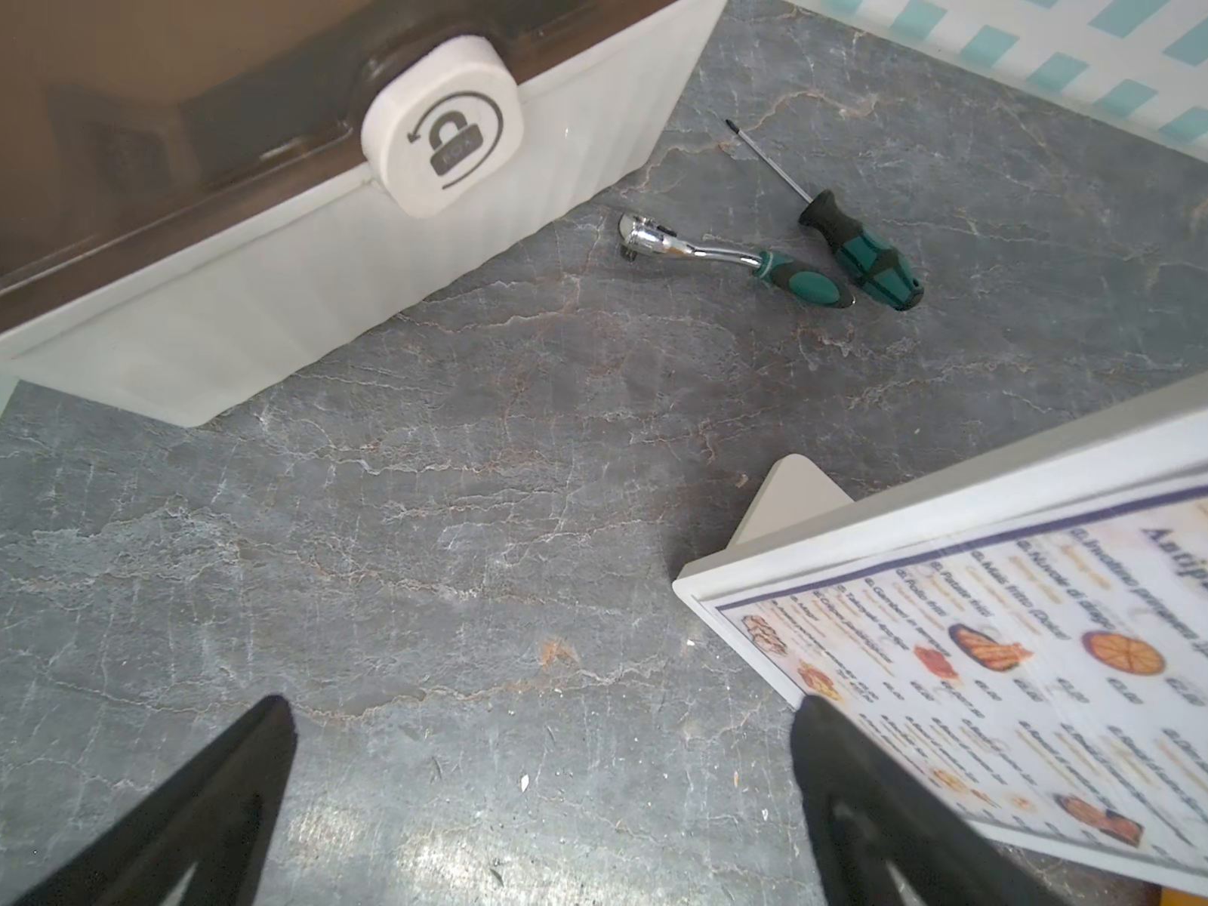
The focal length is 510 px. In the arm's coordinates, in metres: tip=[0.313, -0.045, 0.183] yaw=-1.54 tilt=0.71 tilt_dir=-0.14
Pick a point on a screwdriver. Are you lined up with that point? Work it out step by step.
Screwdriver: at (880, 272)
Spot straight below the gripper: (490, 623)
Gap right in the image: about 0.234 m
Gap up in the image: about 0.189 m
Image right, in the arm's axes = (cos(yaw), sin(yaw)) = (cos(-1.54), sin(-1.54)) = (0.031, -1.000)
Image up, in the arm's axes = (-sin(yaw), cos(yaw)) = (1.000, 0.031)
Move = gap right * image right + gap up * image up = 0.234 * (0.031, -1.000) + 0.189 * (1.000, 0.031) = (0.196, -0.228) m
Target = tip + move = (0.313, -0.045) + (0.196, -0.228) = (0.509, -0.273) m
Distance to move = sqrt(0.196^2 + (-0.228)^2) = 0.301 m
Lined up (within 0.02 m)? 0.301 >= 0.02, so no
